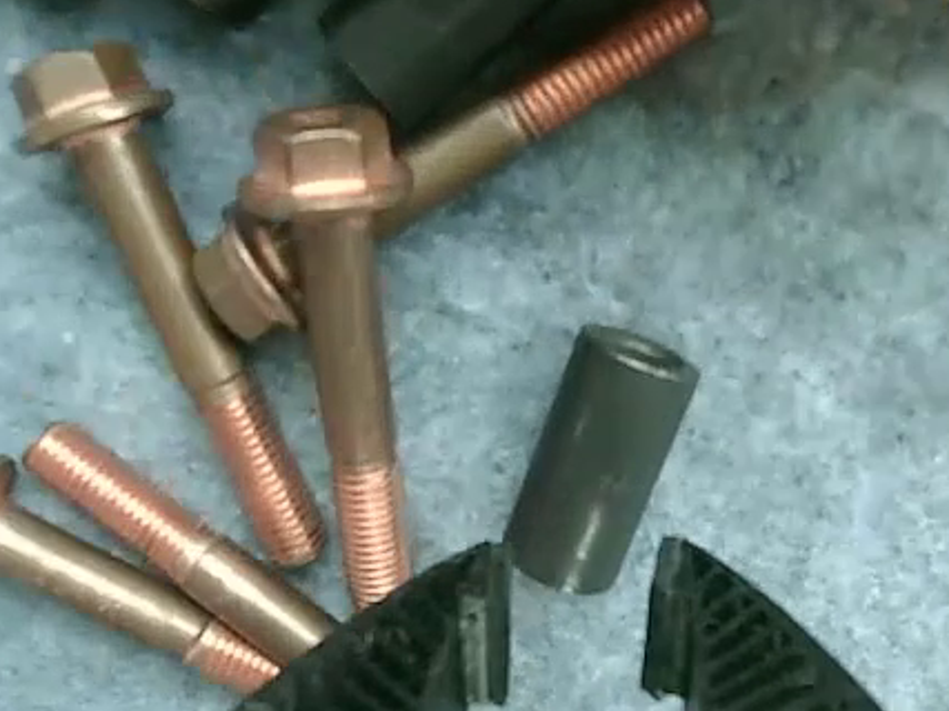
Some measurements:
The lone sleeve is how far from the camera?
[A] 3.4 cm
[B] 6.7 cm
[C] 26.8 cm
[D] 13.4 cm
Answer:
[D] 13.4 cm
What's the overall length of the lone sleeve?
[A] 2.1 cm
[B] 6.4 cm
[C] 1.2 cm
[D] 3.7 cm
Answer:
[D] 3.7 cm
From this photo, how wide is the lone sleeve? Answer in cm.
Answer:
1.7 cm
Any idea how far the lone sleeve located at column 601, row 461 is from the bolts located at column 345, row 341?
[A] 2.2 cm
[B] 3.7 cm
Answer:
[B] 3.7 cm
